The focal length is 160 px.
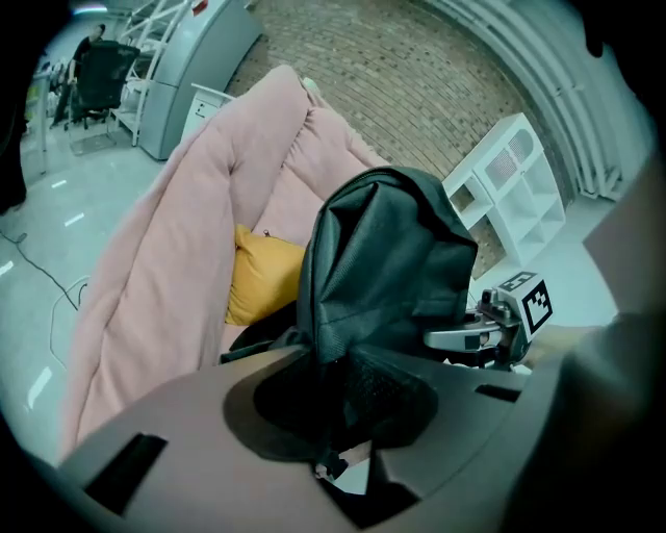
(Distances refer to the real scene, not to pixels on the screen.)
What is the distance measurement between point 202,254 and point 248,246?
0.075 meters

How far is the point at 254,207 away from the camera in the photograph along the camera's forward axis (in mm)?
265

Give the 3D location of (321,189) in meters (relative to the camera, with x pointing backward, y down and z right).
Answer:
(-0.361, -0.188, -0.025)

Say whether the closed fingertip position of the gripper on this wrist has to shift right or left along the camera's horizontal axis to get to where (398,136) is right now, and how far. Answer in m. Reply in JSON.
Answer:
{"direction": "right", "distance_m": 0.481}

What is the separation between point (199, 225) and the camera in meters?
0.149

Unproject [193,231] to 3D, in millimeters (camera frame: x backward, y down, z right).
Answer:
(-142, -40, -157)

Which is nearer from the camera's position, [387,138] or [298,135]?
[298,135]

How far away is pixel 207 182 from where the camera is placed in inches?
6.25

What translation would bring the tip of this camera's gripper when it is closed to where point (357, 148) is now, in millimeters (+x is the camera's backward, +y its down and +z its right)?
(-222, -347, 57)

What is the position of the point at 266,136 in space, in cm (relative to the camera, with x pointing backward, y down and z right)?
(-21.7, -22.8, -11.3)

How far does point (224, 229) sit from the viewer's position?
0.614 feet

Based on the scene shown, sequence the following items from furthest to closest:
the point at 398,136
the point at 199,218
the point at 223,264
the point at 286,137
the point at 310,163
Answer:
the point at 398,136 → the point at 310,163 → the point at 286,137 → the point at 223,264 → the point at 199,218

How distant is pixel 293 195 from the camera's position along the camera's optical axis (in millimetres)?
332

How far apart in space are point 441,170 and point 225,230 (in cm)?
142.4

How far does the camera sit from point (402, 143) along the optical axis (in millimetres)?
922

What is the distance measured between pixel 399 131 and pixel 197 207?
1.346 metres

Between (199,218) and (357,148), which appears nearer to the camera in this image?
(199,218)

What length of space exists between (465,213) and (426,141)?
0.619 metres

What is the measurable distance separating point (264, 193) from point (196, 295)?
225 millimetres

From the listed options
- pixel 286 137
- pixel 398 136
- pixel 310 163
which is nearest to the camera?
pixel 286 137

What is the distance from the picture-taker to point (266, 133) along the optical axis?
0.705 feet

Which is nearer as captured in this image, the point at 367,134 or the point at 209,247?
the point at 209,247

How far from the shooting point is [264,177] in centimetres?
25.6

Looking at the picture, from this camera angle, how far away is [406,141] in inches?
35.69

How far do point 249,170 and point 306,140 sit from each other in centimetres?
16.6

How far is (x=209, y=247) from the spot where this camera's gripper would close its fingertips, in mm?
180
